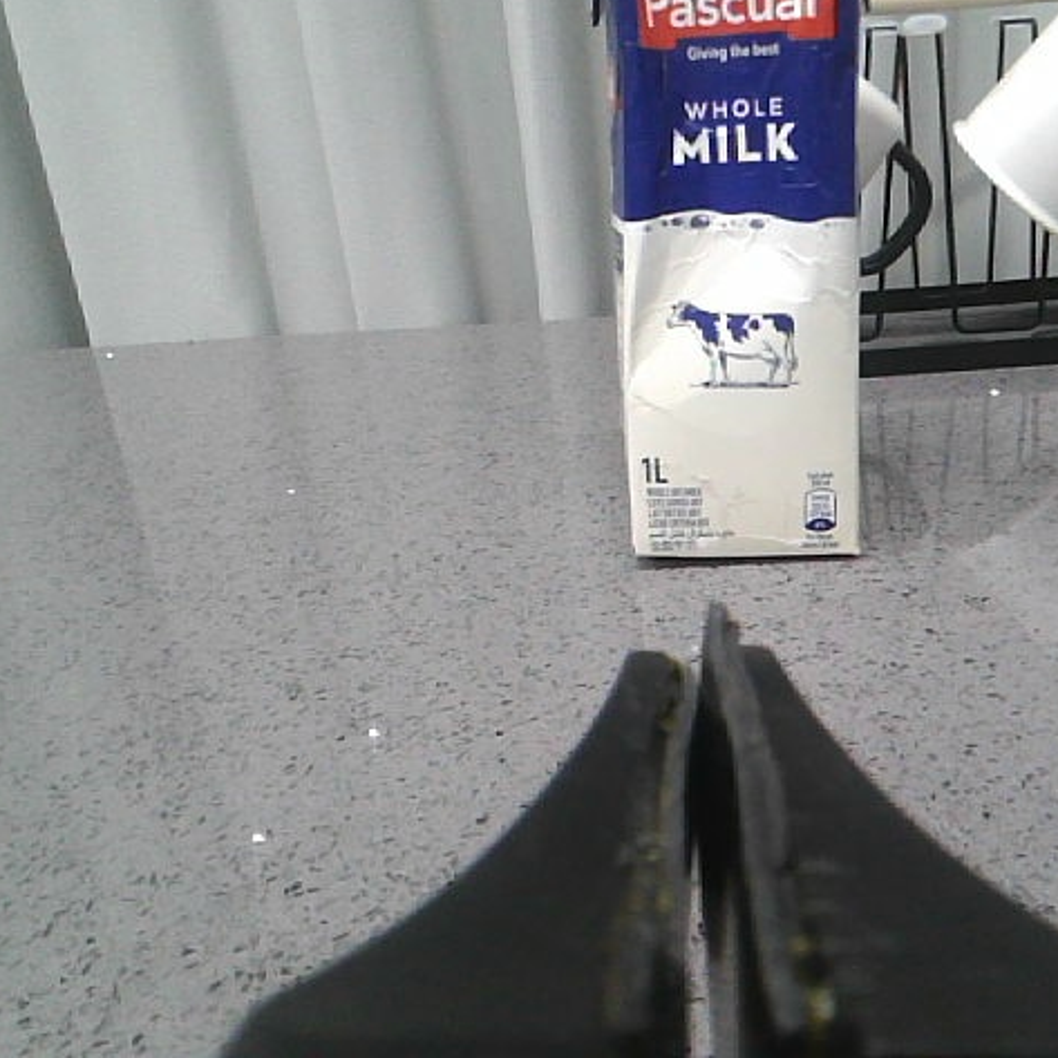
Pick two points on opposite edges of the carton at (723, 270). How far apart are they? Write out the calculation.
Physical size ≈ 7.1 cm
Edge pixels: (618, 270), (857, 270)
Apparent size = 857 - 618 = 239 px
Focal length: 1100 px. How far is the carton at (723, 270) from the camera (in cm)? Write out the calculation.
Depth = focal length * physical size / apparent size = 1100 * 7.1 / 239 = 32.7 cm
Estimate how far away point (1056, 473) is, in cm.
42.3
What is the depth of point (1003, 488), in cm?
41.2
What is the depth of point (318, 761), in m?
0.278
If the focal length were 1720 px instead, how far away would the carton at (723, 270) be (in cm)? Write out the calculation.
Depth = focal length * physical size / apparent size = 1720 * 7.1 / 239 = 51.1 cm
